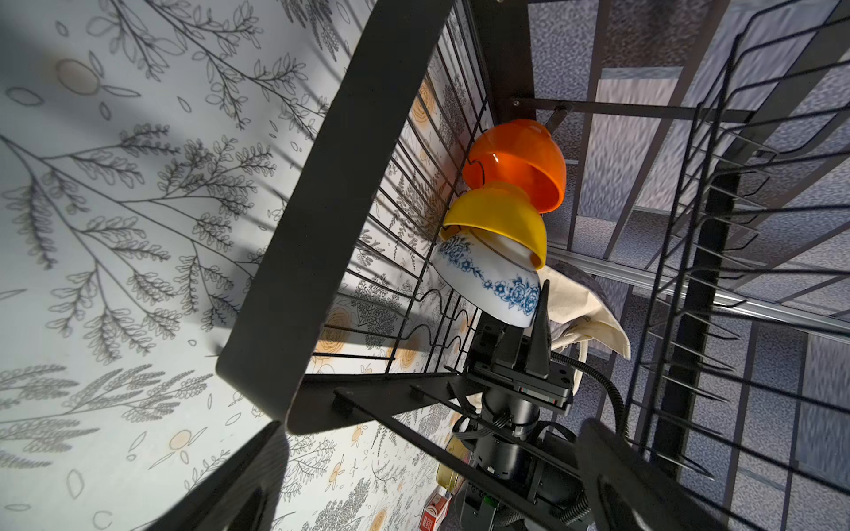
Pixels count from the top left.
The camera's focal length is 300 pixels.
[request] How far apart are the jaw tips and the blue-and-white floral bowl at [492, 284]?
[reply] 15.6 centimetres.
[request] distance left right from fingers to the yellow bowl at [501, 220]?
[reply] Right: 6.1 centimetres.
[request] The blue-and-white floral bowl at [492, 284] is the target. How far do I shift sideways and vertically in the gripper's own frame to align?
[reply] Right: 5.0 centimetres, down: 3.3 centimetres.
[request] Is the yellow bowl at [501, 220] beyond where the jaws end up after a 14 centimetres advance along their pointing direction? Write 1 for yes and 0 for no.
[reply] 1
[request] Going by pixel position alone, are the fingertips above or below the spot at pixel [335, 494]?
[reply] Above.
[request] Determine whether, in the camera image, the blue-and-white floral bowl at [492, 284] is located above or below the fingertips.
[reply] Above.
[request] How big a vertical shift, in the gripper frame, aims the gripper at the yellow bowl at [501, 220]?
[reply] Up: 0.4 centimetres.
